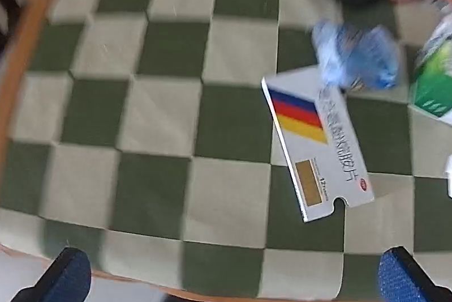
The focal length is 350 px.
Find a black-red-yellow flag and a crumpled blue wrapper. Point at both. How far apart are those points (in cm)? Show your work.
Black-red-yellow flag: pixel (299, 115), depth ≈ 33.1 cm
Crumpled blue wrapper: pixel (355, 55), depth ≈ 31.4 cm
Difference across the image ≈ 7.9 cm
Depth difference = 33.1 - 31.4 = 1.7 cm
Distance = √(difference across the image² + depth difference²) = √(7.9² + 1.7²) = 8.1 cm
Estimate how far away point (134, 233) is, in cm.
32.9
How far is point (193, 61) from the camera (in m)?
0.35
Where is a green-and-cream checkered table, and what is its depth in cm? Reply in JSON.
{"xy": [175, 126], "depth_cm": 34.3}
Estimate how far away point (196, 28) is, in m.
0.36
